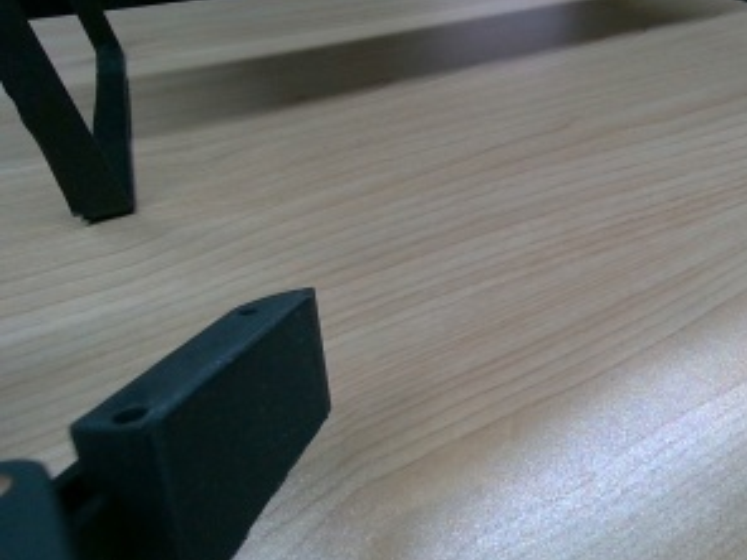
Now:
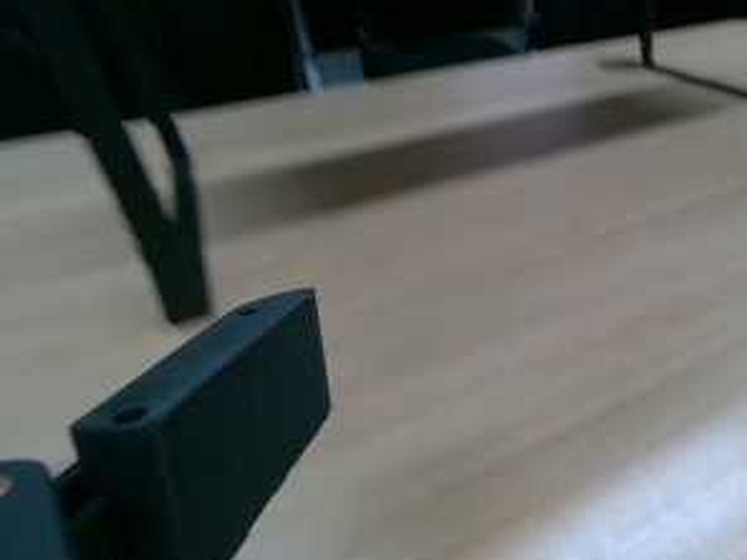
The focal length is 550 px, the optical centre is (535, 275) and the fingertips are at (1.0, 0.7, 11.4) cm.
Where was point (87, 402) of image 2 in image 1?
out of view
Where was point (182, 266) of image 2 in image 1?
[103, 168]
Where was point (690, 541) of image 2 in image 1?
[696, 456]
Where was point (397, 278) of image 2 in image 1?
[357, 176]
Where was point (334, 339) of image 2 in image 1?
[284, 239]
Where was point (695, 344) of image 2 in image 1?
[701, 244]
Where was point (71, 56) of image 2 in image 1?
out of view
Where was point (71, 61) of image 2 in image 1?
out of view
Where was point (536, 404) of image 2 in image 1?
[516, 308]
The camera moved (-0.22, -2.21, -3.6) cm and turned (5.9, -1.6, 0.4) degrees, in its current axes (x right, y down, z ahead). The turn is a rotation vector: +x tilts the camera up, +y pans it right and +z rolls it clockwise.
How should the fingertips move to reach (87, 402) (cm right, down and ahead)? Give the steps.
Match in image 1: out of view, so can't triangulate
Estimated depth: about 22.9 cm
Right of the camera: about -18.9 cm
Down from the camera: about 5.3 cm
From the fingertips = (right, down, depth) - fingertips = (-18.9, 5.3, 22.9) - (1.0, 0.7, 11.4) = (-19.9, 4.6, 11.5) cm
Between the fingers? no
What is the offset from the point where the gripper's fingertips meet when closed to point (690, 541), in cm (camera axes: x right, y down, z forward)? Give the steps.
Match in image 1: (696, 456)
Lens distortion: small
With the camera's turn undone = (696, 456) rotated by (-5.9, 1.6, -0.4) degrees = (721, 522)
Shift in x = 721 - 690 = 31 px
Pixels from centre = 721 - 535 = 186 px
Depth = (focal length * move right - pixels from centre * move ahead) / shift = (550 * (-0.22) - 186 * (-3.6)) / 31 = (-121 - (-669.6)) / 31 = 548.6 / 31 = 17.7 cm
Right of the camera = (x - centre x) * depth / focal length = (690 - 535) * 17.7 / 550 = 5.0 cm
Down from the camera = (y - centre y) * depth / focal length = (541 - 275) * 17.7 / 550 = 8.6 cm
From the fingertips = (right, down, depth) - fingertips = (5.0, 8.6, 17.7) - (1.0, 0.7, 11.4) = (4.0, 7.9, 6.3) cm
Between the fingers? no
